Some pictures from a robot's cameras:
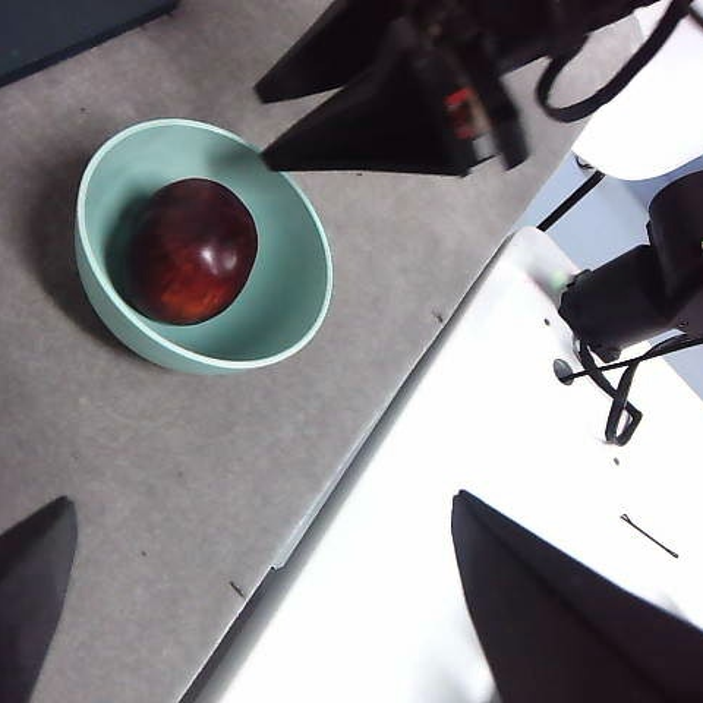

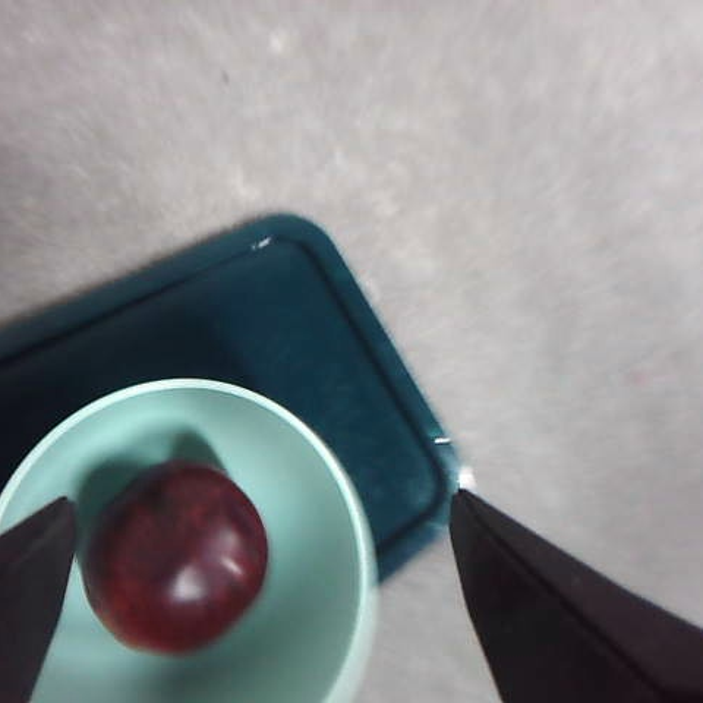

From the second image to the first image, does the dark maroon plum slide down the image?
No.
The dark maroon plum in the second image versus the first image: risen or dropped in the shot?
Dropped.
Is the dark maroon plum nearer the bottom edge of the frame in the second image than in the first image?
Yes.
